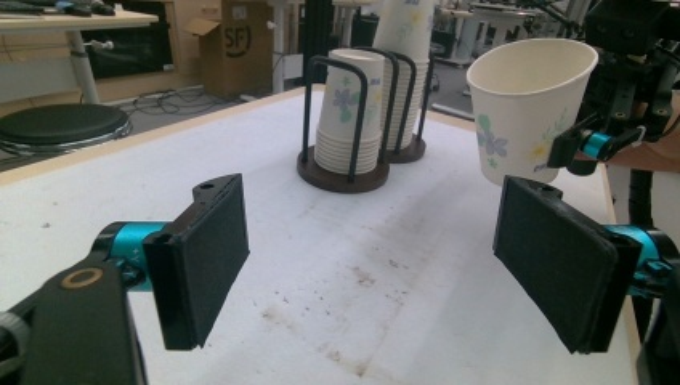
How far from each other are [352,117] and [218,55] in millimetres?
2507

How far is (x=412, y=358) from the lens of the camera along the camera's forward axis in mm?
210

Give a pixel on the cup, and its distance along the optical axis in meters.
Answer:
[528,105], 0.201 meters

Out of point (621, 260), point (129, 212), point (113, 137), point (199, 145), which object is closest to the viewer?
point (621, 260)

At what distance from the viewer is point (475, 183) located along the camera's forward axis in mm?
418

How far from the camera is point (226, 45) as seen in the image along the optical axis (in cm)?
247.2

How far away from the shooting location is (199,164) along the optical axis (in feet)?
1.296

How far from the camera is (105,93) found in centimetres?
235.0

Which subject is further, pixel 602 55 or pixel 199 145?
pixel 199 145

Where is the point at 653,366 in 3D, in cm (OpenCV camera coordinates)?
(5.9, 3.3, 6.5)

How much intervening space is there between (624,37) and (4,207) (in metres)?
0.502

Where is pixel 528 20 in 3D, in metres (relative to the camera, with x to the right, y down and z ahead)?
(0.910, -0.834, 1.670)

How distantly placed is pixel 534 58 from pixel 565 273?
0.205 m

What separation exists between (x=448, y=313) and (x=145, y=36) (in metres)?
2.944

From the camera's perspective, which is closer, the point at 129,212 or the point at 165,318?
the point at 165,318

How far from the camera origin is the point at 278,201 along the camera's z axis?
34.4 cm

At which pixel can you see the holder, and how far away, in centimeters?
[345, 174], 37.7 centimeters

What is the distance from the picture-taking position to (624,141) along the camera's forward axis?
0.213 metres

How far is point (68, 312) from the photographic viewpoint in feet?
0.175
